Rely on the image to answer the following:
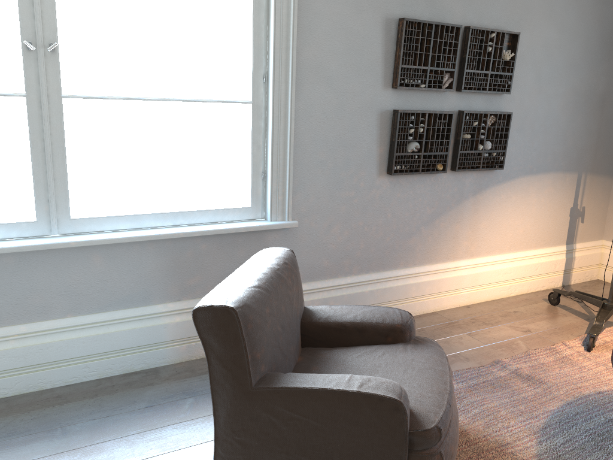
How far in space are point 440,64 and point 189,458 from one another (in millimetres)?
2694

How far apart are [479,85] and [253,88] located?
1624 millimetres

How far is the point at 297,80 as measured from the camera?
304cm

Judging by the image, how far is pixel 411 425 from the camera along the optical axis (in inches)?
70.2

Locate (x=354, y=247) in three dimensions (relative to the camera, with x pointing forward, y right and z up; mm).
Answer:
(3487, 317, -139)

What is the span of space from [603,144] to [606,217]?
0.68 metres

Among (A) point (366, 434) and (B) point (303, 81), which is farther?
(B) point (303, 81)

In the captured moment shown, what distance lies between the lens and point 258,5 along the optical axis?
2871 mm

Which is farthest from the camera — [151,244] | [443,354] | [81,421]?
[151,244]

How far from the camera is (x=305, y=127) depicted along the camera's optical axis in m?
3.12

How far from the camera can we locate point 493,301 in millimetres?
4149

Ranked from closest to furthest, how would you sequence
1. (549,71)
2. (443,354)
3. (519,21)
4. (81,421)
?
(443,354), (81,421), (519,21), (549,71)

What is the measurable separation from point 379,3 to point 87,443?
9.19 ft

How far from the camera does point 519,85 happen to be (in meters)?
3.87

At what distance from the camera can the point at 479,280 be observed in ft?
13.3

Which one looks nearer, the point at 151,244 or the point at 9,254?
the point at 9,254

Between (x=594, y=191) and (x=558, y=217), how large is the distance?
46cm

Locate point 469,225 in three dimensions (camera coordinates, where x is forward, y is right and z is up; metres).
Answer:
(3.94, 1.21, 0.01)

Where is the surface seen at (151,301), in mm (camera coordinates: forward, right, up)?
(2915, -850, -412)

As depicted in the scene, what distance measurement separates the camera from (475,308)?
3.99m

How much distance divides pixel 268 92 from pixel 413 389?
1810mm

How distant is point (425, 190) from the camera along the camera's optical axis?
367cm

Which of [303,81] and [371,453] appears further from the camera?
[303,81]
